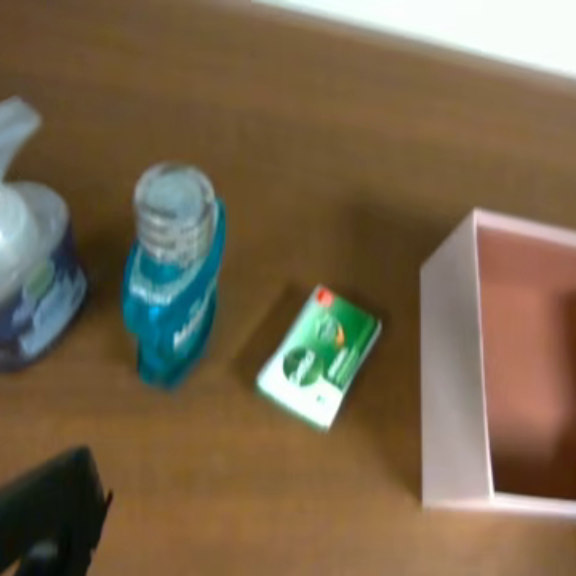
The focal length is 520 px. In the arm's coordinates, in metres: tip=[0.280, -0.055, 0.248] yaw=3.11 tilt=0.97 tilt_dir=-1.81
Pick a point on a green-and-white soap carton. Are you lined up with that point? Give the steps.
Green-and-white soap carton: pixel (306, 376)
Going straight down, the gripper lands at: (230, 535)
Offset right in the image: about 0.036 m
Offset up in the image: about 0.095 m
Image right, in the arm's axes = (cos(yaw), sin(yaw)) = (cos(3.11), sin(3.11)) = (-1.000, 0.032)
Image up, in the arm's axes = (-sin(yaw), cos(yaw)) = (-0.032, -1.000)
Move = offset right * image right + offset up * image up = 0.036 * (-1.000, 0.032) + 0.095 * (-0.032, -1.000) = (-0.039, -0.094) m
Target = tip + move = (0.280, -0.055) + (-0.039, -0.094) = (0.241, -0.149) m
Length of the move = sqrt((-0.039)^2 + (-0.094)^2) = 0.102 m
Lined up (within 0.02 m)? 0.102 >= 0.02, so no
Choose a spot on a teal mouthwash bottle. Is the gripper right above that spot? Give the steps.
Teal mouthwash bottle: pixel (170, 282)
Going straight down, the gripper lands at: (230, 535)
Offset right in the image: about -0.049 m
Offset up in the image: about 0.096 m
Image right, in the arm's axes = (cos(yaw), sin(yaw)) = (cos(3.11), sin(3.11)) = (-1.000, 0.032)
Image up, in the arm's axes = (-sin(yaw), cos(yaw)) = (-0.032, -1.000)
Move = offset right * image right + offset up * image up = -0.049 * (-1.000, 0.032) + 0.096 * (-0.032, -1.000) = (0.046, -0.098) m
Target = tip + move = (0.280, -0.055) + (0.046, -0.098) = (0.326, -0.153) m
Length of the move = sqrt(0.046^2 + (-0.098)^2) = 0.108 m
Lined up (within 0.02 m)? 0.108 >= 0.02, so no
